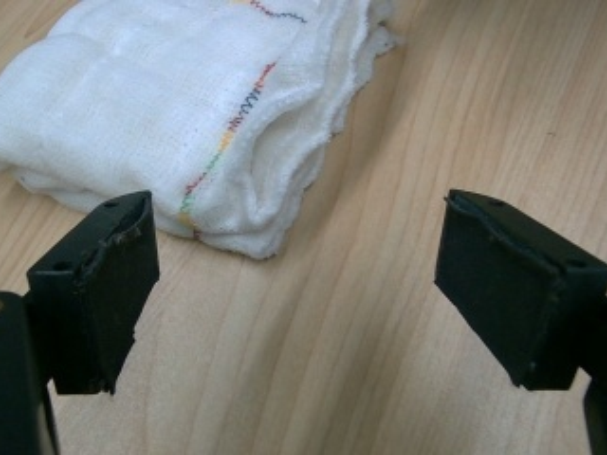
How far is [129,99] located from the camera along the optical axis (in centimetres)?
14.6

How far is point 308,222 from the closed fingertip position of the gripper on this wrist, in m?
0.043

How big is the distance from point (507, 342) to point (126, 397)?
0.380 ft

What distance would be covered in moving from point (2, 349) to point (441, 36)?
19.7cm

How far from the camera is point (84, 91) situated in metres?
0.146

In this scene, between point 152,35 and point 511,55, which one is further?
point 511,55

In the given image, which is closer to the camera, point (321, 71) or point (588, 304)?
point (588, 304)

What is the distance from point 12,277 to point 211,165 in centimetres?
9.4

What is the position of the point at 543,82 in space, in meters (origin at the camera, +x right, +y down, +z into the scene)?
(0.096, -0.059, 0.173)

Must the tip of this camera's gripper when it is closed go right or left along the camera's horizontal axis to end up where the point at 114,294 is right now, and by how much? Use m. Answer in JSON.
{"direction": "left", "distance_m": 0.037}

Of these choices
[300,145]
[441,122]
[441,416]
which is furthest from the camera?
[441,122]

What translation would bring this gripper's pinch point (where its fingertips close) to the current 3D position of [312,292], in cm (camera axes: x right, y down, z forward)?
(0.2, 2.1, 3.2)

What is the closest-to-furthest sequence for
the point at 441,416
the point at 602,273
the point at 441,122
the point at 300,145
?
1. the point at 602,273
2. the point at 441,416
3. the point at 300,145
4. the point at 441,122

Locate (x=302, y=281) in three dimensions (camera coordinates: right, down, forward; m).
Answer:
(-0.001, 0.019, 0.145)

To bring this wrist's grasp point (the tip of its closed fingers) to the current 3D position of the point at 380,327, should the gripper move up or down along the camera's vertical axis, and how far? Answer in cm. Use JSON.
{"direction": "down", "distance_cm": 3.1}

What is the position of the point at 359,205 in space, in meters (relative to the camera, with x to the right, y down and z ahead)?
(0.021, -0.008, 0.156)

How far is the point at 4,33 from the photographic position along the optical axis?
0.713ft

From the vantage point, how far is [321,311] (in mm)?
140

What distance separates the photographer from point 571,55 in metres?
0.178

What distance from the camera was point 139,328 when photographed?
0.142 meters

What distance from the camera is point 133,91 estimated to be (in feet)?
0.483

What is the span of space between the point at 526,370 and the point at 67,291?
0.083m

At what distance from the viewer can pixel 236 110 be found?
0.148 metres

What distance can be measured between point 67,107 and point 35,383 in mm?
124

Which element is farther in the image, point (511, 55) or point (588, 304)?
point (511, 55)

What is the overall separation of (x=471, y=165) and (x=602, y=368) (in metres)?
0.101

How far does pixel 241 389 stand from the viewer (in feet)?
0.432
